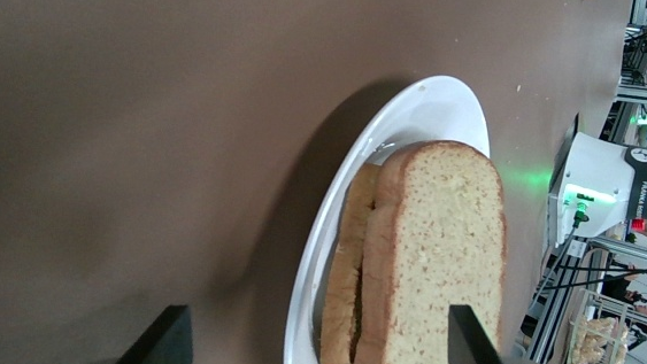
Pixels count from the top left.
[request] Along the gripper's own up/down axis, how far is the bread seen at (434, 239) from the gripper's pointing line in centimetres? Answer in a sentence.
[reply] In the tool frame, the up-or-down offset from the tool line to the bread seen at (434, 239) is 0.9 cm up.
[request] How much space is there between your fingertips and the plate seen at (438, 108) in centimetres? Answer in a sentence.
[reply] The plate seen at (438, 108) is located 14.4 cm from the end effector's fingertips.
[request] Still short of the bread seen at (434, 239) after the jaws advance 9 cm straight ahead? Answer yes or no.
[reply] no
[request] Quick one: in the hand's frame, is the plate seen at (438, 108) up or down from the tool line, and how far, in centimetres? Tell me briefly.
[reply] Move 7.6 cm up.
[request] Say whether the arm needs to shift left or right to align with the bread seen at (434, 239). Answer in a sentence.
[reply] The bread seen at (434, 239) is positioned to the gripper's right.
